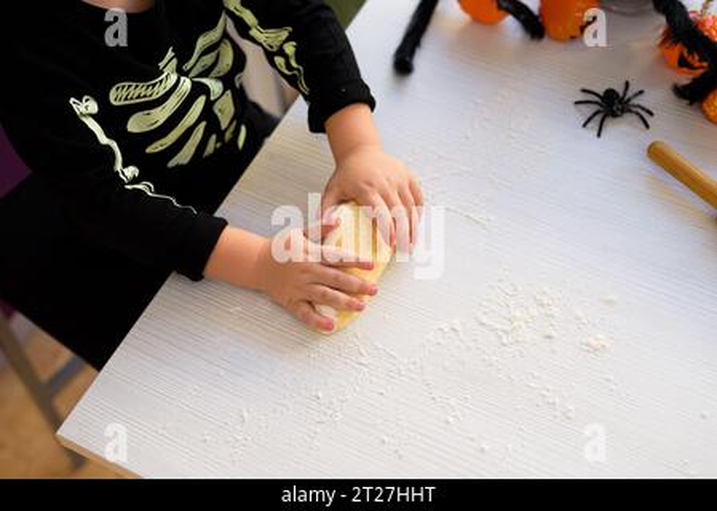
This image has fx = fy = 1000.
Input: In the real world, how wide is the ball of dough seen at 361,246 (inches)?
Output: ~2.4 inches
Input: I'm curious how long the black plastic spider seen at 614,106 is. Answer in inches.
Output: ~3.1 inches
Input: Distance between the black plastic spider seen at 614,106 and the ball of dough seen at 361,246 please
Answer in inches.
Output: ~11.8 inches
